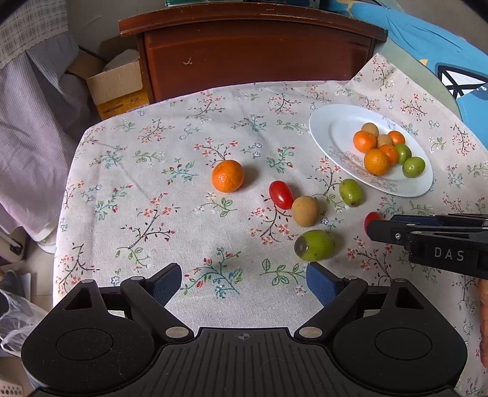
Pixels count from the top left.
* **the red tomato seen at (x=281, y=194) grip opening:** 2.1 centimetres
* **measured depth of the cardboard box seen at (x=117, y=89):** 38.7 centimetres
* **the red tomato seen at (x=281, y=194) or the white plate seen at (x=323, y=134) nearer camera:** the red tomato
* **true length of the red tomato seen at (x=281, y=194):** 3.1 centimetres
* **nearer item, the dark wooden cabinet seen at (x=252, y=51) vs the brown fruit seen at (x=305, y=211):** the brown fruit
